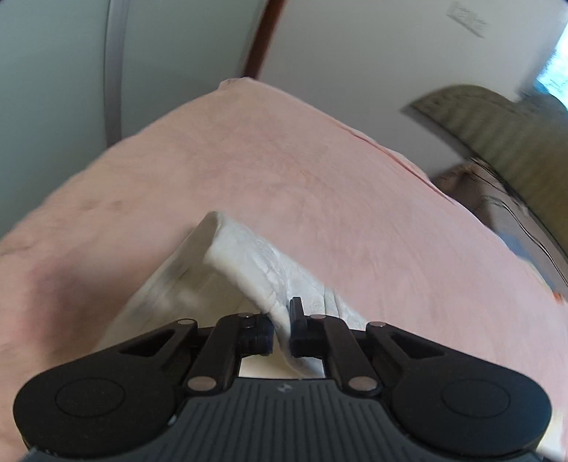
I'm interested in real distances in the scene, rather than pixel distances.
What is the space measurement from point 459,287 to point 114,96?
0.878m

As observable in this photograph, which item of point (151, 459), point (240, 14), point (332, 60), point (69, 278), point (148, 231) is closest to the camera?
point (151, 459)

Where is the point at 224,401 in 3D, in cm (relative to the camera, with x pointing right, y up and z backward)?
(-1.4, -3.9, -5.4)

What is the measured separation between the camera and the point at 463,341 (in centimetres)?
27.9

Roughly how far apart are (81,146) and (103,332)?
649 millimetres

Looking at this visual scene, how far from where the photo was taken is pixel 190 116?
336 millimetres

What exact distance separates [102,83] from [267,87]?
0.443 meters

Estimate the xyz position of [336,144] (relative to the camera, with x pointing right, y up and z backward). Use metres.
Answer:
(0.083, 0.136, -0.420)

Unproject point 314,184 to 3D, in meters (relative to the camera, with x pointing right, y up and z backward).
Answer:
(0.038, 0.059, -0.342)

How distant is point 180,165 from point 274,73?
1203mm

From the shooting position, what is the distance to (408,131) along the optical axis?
1158 mm

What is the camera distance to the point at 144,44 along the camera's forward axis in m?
0.563

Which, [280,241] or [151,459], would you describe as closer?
[151,459]

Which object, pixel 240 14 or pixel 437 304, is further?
pixel 240 14

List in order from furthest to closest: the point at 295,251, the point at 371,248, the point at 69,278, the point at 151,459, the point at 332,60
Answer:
the point at 332,60 → the point at 371,248 → the point at 295,251 → the point at 69,278 → the point at 151,459

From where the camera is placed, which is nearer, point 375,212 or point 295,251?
point 295,251

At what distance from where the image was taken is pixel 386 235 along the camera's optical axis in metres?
0.338

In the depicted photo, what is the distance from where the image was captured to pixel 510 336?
0.320m

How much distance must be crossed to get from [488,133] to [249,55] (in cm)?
118.5

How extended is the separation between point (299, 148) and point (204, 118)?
0.455 ft

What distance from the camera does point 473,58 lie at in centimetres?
80.5

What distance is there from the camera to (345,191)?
0.358 metres

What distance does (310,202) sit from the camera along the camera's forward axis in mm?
319
